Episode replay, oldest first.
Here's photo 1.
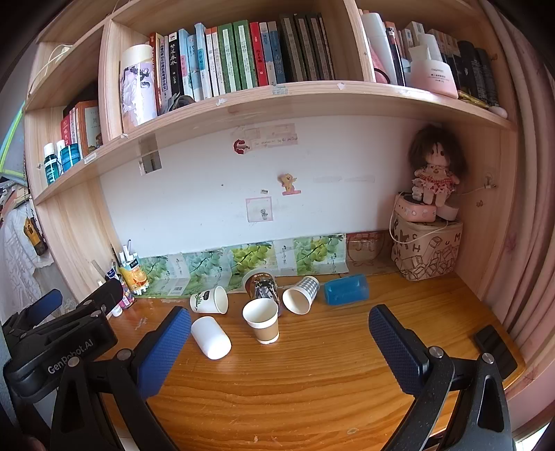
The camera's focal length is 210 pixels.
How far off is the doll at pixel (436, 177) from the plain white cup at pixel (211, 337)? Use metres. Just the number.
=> 0.656
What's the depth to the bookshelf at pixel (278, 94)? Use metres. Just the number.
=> 0.207
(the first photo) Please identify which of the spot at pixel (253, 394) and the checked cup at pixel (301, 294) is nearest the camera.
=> spot at pixel (253, 394)
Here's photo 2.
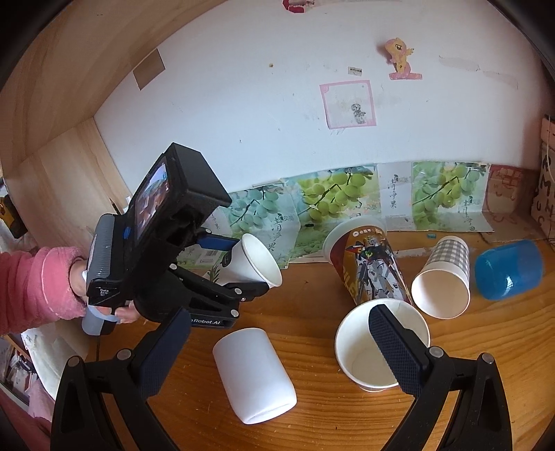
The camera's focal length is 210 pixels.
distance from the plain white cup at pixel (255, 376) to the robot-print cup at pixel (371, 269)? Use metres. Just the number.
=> 0.152
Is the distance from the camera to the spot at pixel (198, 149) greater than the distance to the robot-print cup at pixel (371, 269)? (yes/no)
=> yes
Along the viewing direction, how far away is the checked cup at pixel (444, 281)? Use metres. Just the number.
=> 0.172
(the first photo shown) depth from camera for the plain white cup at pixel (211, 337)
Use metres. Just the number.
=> 0.392
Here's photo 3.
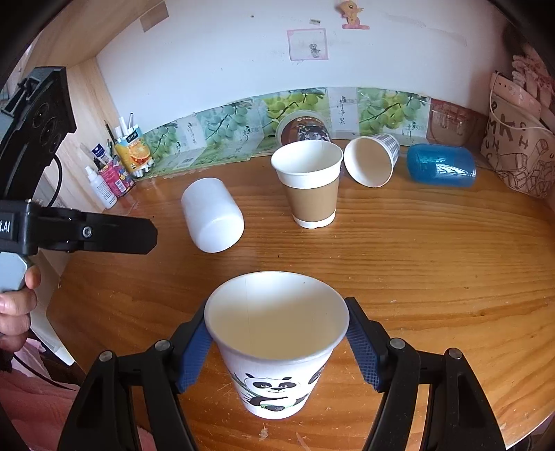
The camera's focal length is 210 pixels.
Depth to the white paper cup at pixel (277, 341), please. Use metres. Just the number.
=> 0.083
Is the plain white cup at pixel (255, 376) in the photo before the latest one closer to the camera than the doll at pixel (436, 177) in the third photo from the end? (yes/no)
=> yes
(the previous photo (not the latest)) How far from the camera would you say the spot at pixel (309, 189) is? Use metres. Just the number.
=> 0.354
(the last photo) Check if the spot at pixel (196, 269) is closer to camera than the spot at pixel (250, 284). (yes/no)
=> no
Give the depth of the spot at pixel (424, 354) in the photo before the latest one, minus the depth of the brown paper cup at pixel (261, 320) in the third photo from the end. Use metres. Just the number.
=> -0.357
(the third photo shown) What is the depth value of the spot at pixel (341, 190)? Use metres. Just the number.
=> 0.278
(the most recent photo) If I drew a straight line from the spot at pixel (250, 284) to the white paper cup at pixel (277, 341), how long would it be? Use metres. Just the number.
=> 0.042
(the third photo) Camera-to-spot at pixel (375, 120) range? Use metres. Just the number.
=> 0.356
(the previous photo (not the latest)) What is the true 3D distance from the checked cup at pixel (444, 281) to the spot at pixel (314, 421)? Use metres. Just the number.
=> 0.194
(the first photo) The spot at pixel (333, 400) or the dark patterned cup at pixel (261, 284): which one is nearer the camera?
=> spot at pixel (333, 400)
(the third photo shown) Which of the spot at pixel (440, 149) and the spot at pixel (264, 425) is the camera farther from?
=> spot at pixel (440, 149)
